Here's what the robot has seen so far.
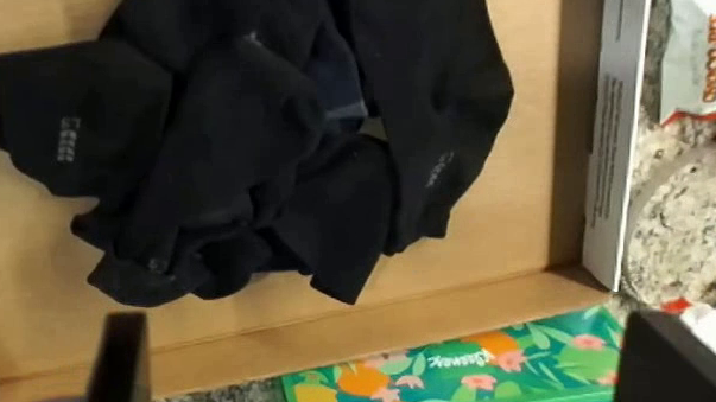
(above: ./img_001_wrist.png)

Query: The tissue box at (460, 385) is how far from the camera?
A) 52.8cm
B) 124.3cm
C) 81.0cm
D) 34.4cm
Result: A
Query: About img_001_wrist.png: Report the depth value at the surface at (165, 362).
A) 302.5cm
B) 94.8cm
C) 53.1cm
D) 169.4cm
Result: C
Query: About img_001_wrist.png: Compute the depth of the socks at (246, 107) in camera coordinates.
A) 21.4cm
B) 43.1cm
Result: B
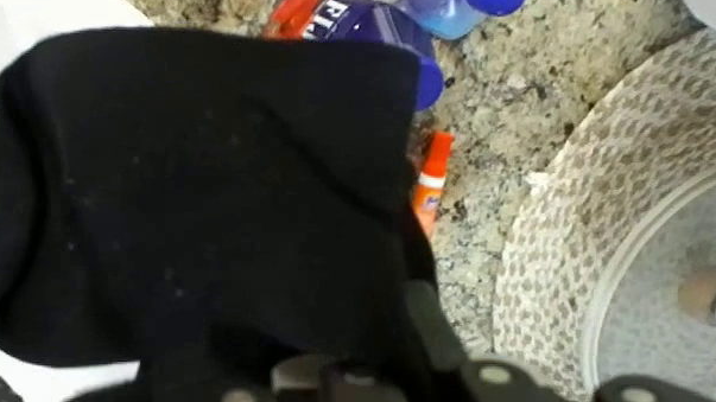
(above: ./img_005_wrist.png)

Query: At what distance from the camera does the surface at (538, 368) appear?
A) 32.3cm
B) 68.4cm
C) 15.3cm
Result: B
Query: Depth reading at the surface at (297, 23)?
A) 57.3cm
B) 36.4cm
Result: A
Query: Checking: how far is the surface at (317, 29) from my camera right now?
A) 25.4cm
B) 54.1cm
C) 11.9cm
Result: B
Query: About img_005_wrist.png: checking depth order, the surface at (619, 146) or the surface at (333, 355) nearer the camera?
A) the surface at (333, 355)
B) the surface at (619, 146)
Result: A
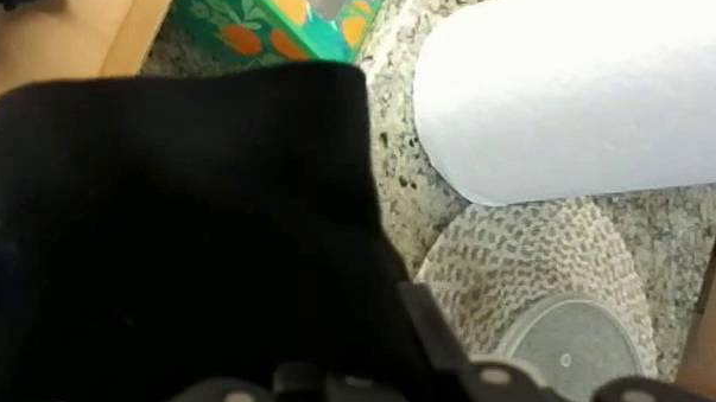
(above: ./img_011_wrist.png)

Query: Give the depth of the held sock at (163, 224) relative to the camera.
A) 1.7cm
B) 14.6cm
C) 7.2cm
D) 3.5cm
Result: B
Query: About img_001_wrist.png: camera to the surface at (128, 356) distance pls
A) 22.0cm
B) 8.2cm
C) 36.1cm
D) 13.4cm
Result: D
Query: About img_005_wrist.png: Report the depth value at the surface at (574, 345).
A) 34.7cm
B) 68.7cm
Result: B
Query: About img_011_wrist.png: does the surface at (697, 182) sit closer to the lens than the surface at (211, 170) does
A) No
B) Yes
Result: A
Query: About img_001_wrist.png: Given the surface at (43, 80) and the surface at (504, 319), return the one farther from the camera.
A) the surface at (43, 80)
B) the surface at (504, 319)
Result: B
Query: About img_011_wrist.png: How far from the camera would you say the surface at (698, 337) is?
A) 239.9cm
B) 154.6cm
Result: B
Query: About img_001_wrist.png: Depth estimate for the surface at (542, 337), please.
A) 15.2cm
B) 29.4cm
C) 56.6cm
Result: C
